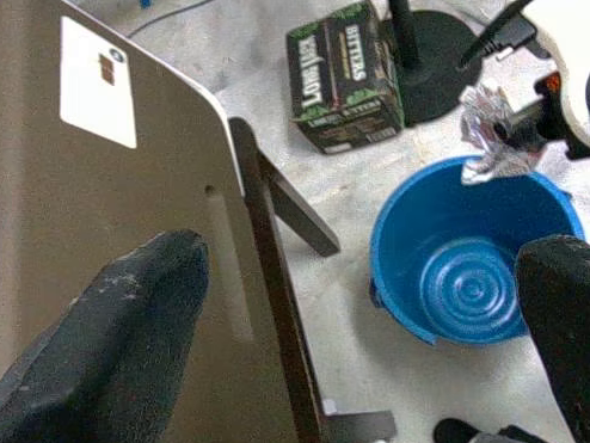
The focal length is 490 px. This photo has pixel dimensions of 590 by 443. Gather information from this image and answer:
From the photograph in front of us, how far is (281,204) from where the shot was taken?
0.702 meters

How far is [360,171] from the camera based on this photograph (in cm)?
94.2

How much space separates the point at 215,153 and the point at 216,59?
2.719 feet

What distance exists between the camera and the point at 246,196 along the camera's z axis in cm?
49.3

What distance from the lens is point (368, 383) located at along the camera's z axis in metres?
0.807

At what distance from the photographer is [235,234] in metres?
0.372

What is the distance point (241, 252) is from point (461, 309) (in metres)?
0.532

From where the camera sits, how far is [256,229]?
48.1cm

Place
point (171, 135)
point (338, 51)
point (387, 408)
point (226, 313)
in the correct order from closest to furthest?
point (226, 313) → point (171, 135) → point (387, 408) → point (338, 51)

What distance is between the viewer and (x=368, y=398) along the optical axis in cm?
79.8

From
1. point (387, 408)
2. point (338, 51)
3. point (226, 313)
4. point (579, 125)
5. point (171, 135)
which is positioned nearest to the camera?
point (579, 125)

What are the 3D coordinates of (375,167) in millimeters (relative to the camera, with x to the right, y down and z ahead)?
(156, -103, 934)

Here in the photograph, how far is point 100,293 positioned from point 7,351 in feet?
0.556

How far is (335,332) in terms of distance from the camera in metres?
0.856

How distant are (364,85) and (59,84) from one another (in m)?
0.623

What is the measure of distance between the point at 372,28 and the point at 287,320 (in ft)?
2.058

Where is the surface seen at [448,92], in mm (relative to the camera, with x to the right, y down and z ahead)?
(296, -248, 924)

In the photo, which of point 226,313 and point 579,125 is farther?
point 226,313

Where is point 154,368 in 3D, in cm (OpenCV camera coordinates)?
(-2.1, 2.3, 7.6)

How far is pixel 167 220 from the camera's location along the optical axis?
1.031 ft

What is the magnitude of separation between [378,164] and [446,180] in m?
0.267

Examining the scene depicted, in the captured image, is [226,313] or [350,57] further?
[350,57]

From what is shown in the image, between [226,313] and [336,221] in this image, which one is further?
[336,221]
